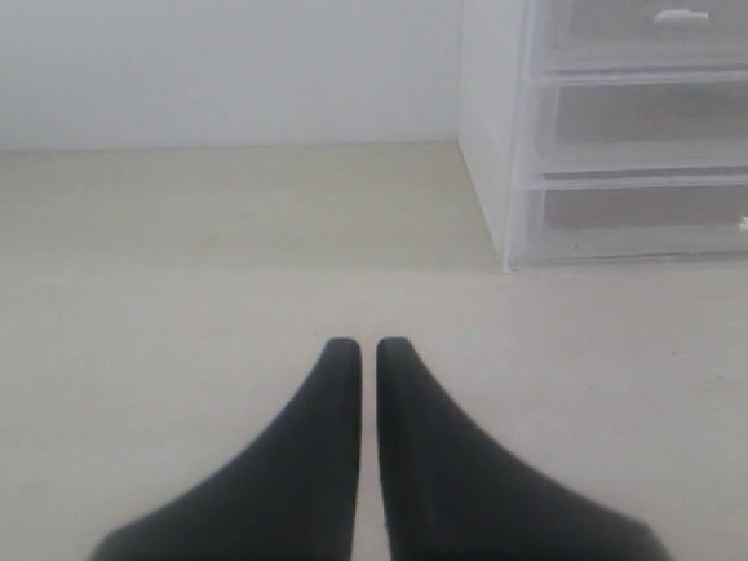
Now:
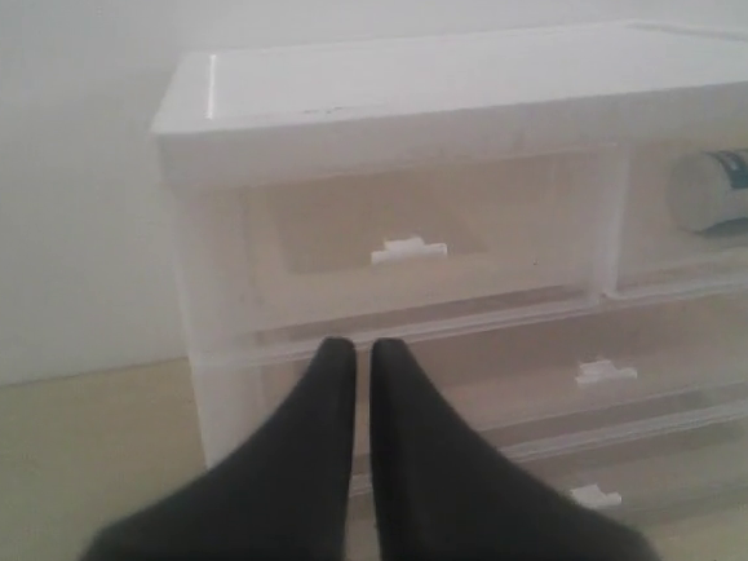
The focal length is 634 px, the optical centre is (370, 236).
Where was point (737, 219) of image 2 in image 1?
out of view
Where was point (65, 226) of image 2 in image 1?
[358, 10]
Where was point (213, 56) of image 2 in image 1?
out of view
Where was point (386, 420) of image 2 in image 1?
on the gripper
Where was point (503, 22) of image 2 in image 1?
out of view
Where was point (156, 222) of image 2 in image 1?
[423, 17]
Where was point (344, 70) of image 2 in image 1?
out of view
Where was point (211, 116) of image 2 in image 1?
out of view
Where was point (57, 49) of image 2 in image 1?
out of view
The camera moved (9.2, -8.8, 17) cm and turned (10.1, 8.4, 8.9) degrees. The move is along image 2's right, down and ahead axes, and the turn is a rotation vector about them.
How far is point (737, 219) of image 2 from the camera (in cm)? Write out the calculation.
Same point in image 1: out of view, so can't triangulate
Depth: about 30.6 cm
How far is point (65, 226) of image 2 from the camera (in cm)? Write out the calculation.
Same point in image 1: (358, 10)
Lens distortion: small
Without the rotation = (358, 10) rotated by (-10.1, -8.4, -8.9) degrees = (241, 138)
Shift in x = 241 - 65 = 176 px
Pixels from centre = 241 - 370 = -129 px
Depth = (focal length * move right - pixels from centre * move ahead) / shift = (634 * 9.2 - (-129) * 17) / 176 = (5832.8 - (-2193)) / 176 = 8025.8 / 176 = 45.6 cm
